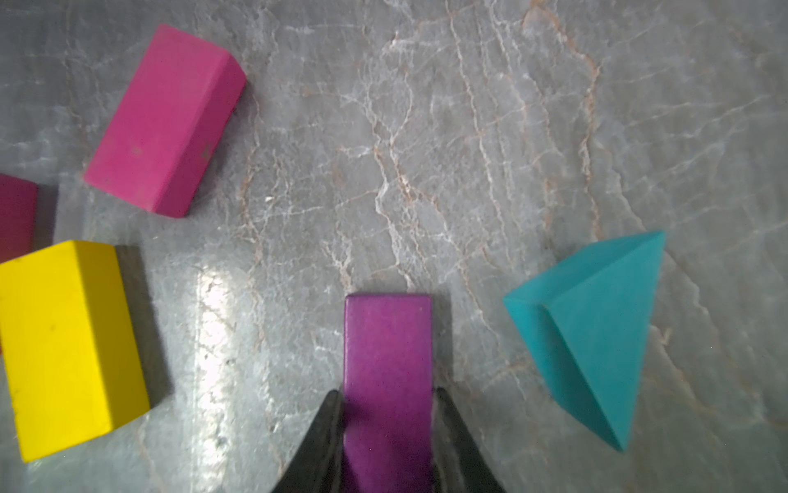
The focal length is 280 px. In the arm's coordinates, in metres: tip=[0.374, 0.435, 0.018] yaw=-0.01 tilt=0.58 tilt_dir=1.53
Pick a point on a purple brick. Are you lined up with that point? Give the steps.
Purple brick: pixel (386, 342)
Going straight down, the gripper lands at: (387, 403)
Gap right in the image ≈ -0.001 m
Gap up in the image ≈ 0.021 m
Image right, in the arm's axes = (cos(yaw), sin(yaw)) = (cos(-0.01), sin(-0.01)) = (1.000, -0.010)
Image up, in the arm's axes = (-sin(yaw), cos(yaw)) = (0.010, 1.000)
Move = gap right · image right + gap up · image up = -0.001 · (1.000, -0.010) + 0.021 · (0.010, 1.000) = (-0.001, 0.021) m
New position = tip + move = (0.374, 0.435) + (-0.001, 0.021) = (0.373, 0.456) m
Length of the move = √((-0.001)² + 0.021²) = 0.021 m
Lined up (within 0.02 m)? 0.021 ≥ 0.02, so no
